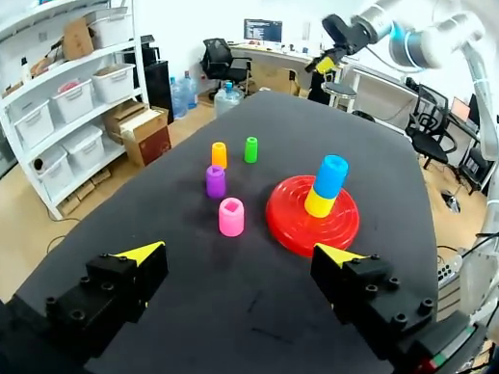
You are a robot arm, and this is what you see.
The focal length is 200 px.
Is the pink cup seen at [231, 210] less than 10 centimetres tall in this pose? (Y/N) Y
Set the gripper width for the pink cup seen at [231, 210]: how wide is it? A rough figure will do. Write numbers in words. Four centimetres
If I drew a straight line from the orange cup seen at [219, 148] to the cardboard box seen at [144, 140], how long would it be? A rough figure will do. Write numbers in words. One hundred sixteen centimetres
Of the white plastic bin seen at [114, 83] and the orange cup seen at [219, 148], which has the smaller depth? The orange cup
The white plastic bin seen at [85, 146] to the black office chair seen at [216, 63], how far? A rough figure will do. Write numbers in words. One hundred eighty-eight centimetres
